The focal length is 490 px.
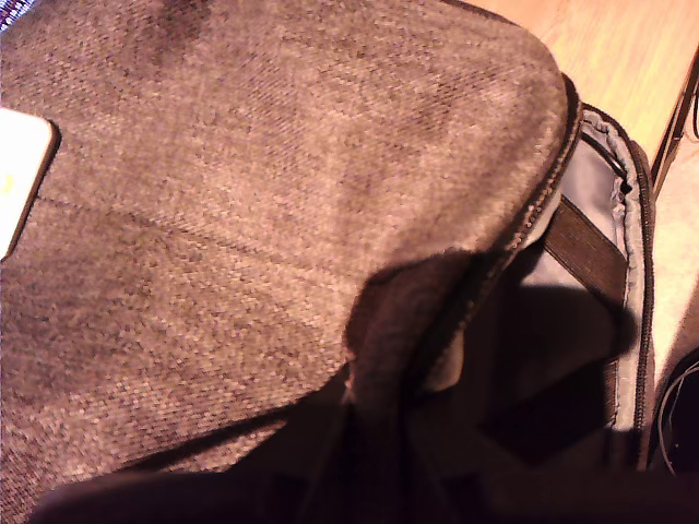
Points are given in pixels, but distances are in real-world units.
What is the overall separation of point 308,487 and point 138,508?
2.8 centimetres

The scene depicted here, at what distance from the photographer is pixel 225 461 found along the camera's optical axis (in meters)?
0.147

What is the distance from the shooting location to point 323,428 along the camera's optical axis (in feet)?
0.308

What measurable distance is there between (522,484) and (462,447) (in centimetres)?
3.1

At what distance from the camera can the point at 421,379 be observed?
10.9 centimetres

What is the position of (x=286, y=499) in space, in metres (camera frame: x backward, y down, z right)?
(-0.065, 0.030, -0.009)

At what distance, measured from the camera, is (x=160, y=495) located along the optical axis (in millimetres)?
56

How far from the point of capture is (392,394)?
0.348 ft

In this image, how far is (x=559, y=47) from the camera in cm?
37.6

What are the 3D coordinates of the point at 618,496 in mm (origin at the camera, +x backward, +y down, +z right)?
(-53, 25, 28)

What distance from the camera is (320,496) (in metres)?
0.083

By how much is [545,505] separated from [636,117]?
0.359 metres

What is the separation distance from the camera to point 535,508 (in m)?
0.052

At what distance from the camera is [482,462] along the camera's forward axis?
0.265ft

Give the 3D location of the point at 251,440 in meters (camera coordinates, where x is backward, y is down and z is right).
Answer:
(-0.148, 0.051, -0.031)
